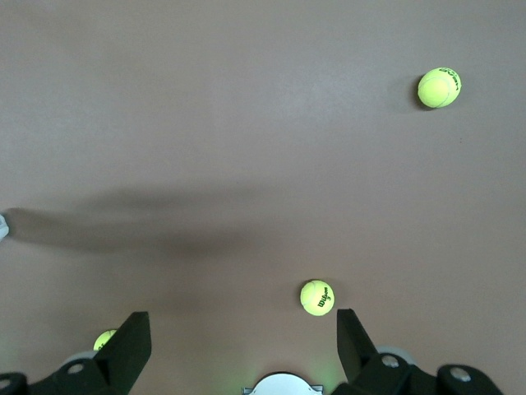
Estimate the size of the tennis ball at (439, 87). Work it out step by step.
Physical size ≈ 6.6 cm
Edges: (425, 74), (452, 100)
Size in pixels = √((452 − 425)² + (100 − 74)²) = 37 px
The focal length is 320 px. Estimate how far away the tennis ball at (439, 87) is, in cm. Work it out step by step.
Distance from the camera = focal length × physical size ÷ size in pixels = 320 × 6.6 ÷ 37 = 57.1 cm
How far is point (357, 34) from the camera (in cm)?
57.1
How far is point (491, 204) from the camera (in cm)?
62.6
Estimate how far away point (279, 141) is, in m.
0.616
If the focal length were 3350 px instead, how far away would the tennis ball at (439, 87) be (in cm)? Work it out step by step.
Distance from the camera = focal length × physical size ÷ size in pixels = 3350 × 6.6 ÷ 37 = 597.6 cm
